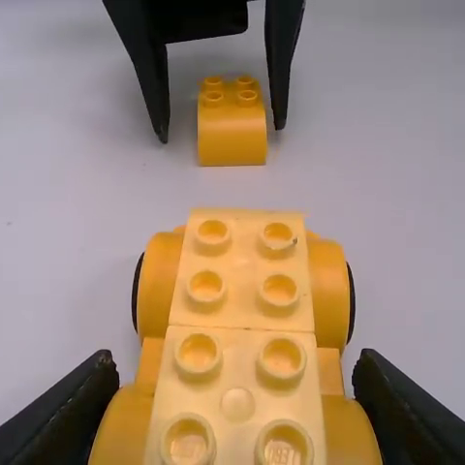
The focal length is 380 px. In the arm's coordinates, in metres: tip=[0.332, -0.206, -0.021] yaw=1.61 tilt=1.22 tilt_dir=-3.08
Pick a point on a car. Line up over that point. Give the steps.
Car: at (244, 281)
Where the gripper would land: (230, 373)
Error right in the picture ≈ 0.004 m
Error up in the picture ≈ 0.012 m
Picture right, in the arm's axes = (cos(yaw), sin(yaw)) = (cos(1.61), sin(1.61)) = (-0.039, 0.999)
Picture up, in the arm's axes = (-sin(yaw), cos(yaw)) = (-0.999, -0.039)
Move = error right × picture right + error up × picture up = 0.004 × (-0.039, 0.999) + 0.012 × (-0.999, -0.039) = (-0.012, 0.004) m
New position = tip + move = (0.332, -0.206) + (-0.012, 0.004) = (0.320, -0.202) m
Distance to move = √((-0.012)² + 0.004²) = 0.013 m
Lined up to begin with (within 0.02 m)? 0.013 < 0.02, so yes
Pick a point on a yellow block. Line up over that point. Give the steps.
Yellow block: at (232, 136)
Where the gripper would land: (230, 373)
Error right in the picture ≈ 0.001 m
Error up in the picture ≈ 0.113 m
Picture right, in the arm's axes = (cos(yaw), sin(yaw)) = (cos(1.61), sin(1.61)) = (-0.039, 0.999)
Picture up, in the arm's axes = (-sin(yaw), cos(yaw)) = (-0.999, -0.039)
Move = error right × picture right + error up × picture up = 0.001 × (-0.039, 0.999) + 0.113 × (-0.999, -0.039) = (-0.113, -0.003) m
New position = tip + move = (0.332, -0.206) + (-0.113, -0.003) = (0.219, -0.209) m
Distance to move = √((-0.113)² + (-0.003)²) = 0.113 m
Lined up to begin with (within 0.02 m)? 0.113 ≥ 0.02, so no
